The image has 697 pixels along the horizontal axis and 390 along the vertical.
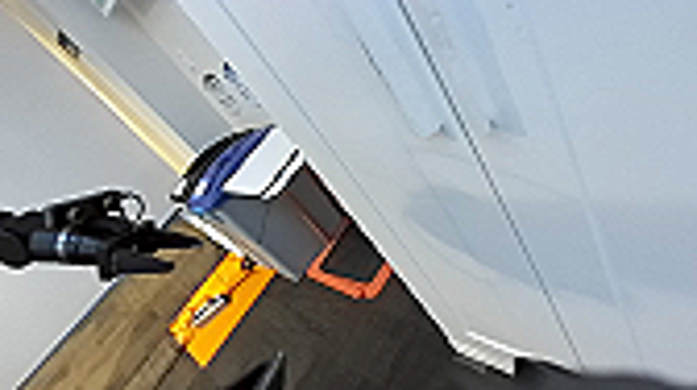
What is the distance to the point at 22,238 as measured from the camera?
0.501 meters

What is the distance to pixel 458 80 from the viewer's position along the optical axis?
1.310 feet

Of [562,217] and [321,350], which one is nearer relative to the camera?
[562,217]

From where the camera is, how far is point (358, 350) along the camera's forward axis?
1.350 m

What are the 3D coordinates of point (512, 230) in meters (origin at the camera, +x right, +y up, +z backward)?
(0.264, -0.049, -0.550)

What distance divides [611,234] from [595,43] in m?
0.260

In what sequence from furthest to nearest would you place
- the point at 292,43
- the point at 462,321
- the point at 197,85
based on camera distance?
the point at 197,85 → the point at 462,321 → the point at 292,43

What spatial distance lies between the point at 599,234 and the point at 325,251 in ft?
4.846

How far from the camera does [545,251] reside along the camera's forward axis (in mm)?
545

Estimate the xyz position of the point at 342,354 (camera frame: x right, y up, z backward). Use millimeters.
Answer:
(14, -596, -1378)

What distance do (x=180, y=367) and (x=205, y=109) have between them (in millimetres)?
1338

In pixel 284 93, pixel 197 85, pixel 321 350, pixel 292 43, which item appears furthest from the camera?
pixel 197 85

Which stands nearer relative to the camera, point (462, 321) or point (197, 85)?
point (462, 321)

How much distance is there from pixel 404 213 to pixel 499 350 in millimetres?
557

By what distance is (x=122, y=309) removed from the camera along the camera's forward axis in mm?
2741

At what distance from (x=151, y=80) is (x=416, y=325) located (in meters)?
1.654

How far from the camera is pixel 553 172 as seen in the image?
0.416m

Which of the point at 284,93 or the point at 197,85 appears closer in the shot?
the point at 284,93

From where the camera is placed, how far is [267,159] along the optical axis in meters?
1.421

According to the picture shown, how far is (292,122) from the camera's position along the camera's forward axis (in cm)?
68.9

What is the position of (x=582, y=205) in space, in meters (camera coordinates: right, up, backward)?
(0.292, -0.008, -0.431)

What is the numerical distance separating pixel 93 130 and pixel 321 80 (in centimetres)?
216.1

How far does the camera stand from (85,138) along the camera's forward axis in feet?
6.950
